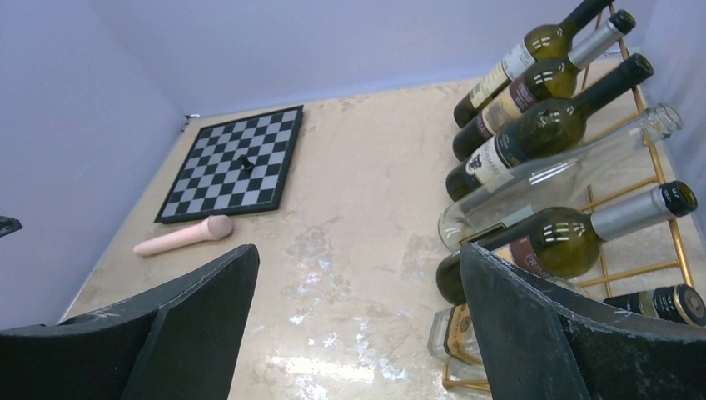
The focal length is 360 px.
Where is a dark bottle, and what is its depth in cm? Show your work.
Location: (548, 131)
Edge pixels: (445, 181), (646, 78)
Apparent size = √((646 − 445)² + (181 − 78)²) = 226 px
Physical size ≈ 27.8 cm
Distance from the camera = focal length × physical size / apparent size = 360 × 27.8 / 226 = 44.3 cm
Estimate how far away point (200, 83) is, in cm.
101.0
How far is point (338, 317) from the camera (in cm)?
56.1
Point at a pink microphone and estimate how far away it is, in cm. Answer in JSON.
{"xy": [214, 228], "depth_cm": 70.8}
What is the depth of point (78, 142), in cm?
84.0
